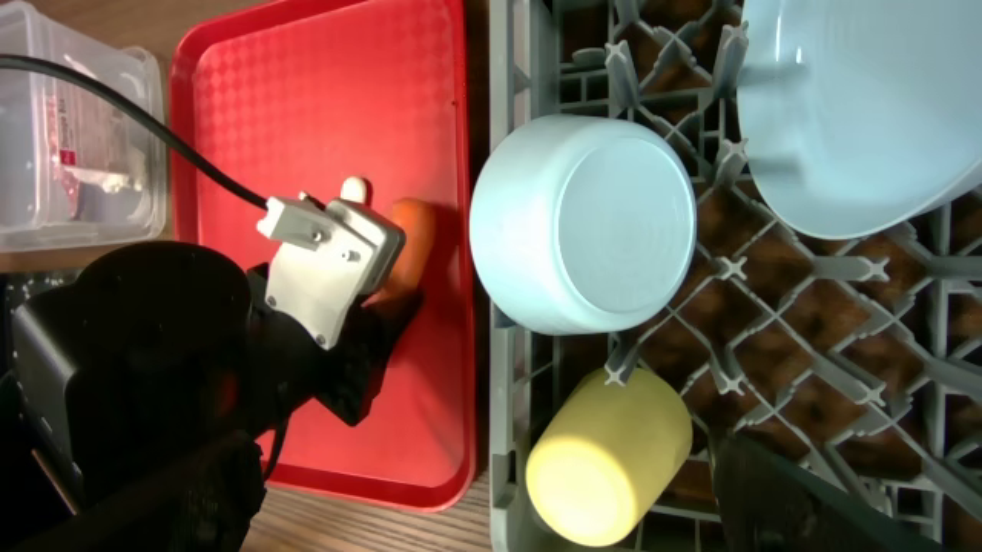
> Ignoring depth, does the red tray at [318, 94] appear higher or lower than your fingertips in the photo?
higher
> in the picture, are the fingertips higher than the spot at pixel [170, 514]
yes
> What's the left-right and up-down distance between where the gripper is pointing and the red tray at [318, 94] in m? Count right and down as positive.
(-0.142, -0.037)
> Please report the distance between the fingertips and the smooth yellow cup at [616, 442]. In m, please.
0.158
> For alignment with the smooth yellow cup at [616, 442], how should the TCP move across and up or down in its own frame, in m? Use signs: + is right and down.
(0.061, 0.098)
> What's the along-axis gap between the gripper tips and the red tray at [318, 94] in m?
0.364
